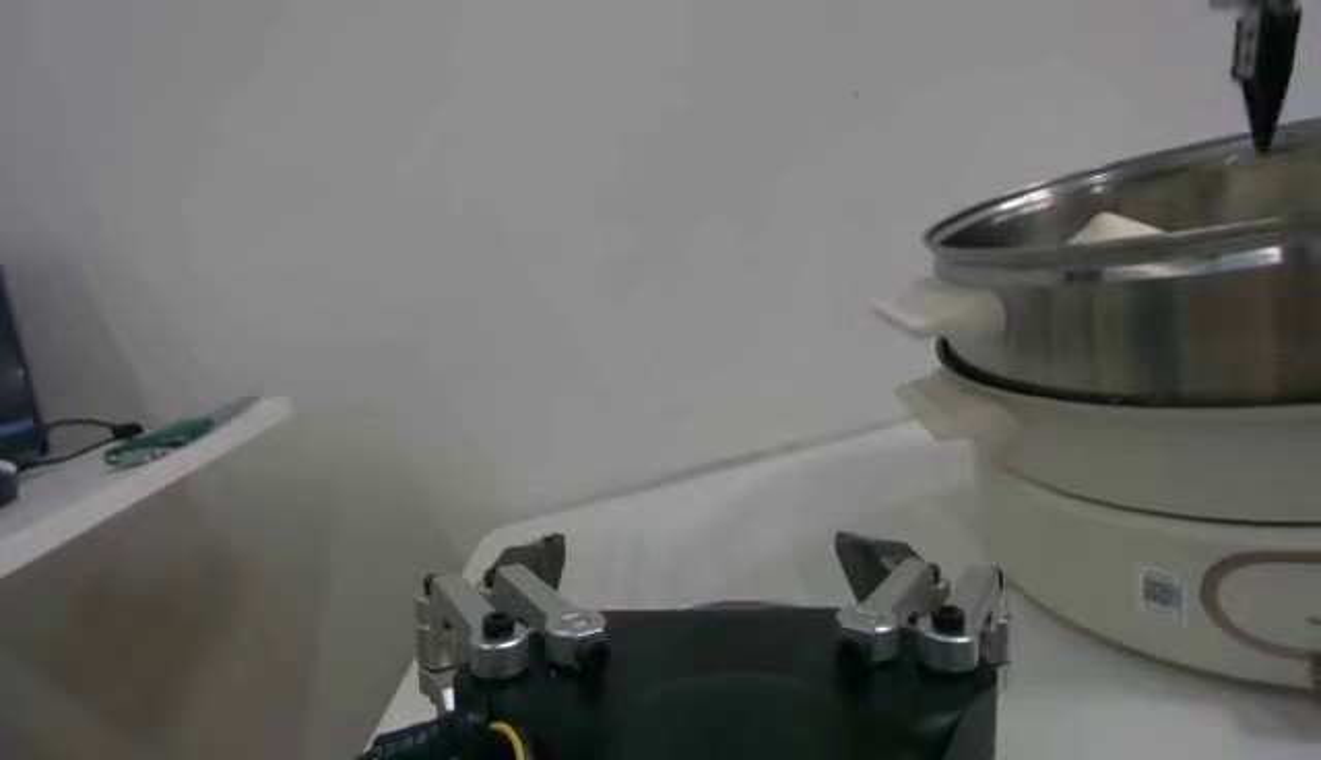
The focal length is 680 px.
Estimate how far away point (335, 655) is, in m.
0.846
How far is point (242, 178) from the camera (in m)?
0.681
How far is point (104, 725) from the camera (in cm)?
89.6
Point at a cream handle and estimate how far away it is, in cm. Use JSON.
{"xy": [938, 310], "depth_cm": 35.5}
